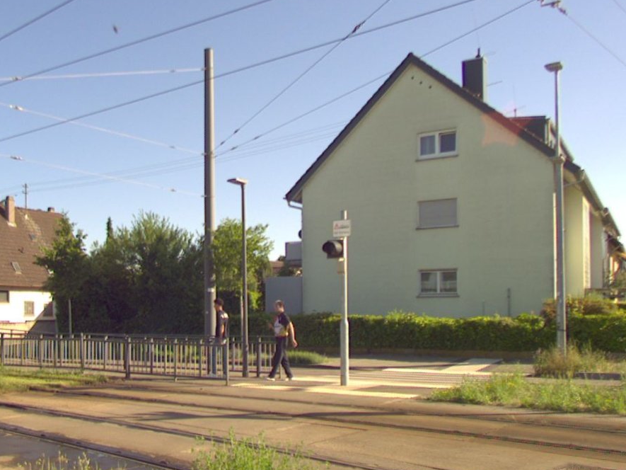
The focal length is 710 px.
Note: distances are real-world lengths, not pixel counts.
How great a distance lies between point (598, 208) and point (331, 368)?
21892 mm

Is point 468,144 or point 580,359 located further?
point 468,144

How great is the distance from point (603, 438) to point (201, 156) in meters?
18.9

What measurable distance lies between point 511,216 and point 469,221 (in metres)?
1.50

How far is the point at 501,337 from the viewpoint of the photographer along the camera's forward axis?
23710 mm

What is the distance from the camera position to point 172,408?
35.6 ft

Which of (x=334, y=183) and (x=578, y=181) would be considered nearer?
(x=578, y=181)

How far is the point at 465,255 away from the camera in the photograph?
30.0 meters

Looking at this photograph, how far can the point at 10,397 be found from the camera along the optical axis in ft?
39.4

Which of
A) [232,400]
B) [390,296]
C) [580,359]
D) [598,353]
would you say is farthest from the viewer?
[390,296]

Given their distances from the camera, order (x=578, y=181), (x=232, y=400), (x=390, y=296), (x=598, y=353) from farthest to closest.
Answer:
(x=390, y=296) → (x=578, y=181) → (x=598, y=353) → (x=232, y=400)

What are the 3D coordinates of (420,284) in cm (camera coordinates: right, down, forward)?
(425, 203, 3067)

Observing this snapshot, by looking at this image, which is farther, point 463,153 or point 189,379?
point 463,153

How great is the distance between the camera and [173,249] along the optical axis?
34010 millimetres

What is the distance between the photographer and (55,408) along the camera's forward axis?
1055 cm

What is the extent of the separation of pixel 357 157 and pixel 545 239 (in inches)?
321

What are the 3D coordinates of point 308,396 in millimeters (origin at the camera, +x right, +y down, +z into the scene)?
(-80, 2826, 12810)

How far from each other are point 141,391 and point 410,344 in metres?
13.1

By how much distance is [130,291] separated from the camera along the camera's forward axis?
110 ft

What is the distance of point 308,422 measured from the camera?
966cm

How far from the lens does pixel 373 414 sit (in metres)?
10.6

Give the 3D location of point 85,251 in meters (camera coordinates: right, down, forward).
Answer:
(-9.53, 0.59, 28.78)

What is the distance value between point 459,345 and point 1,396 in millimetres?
15964
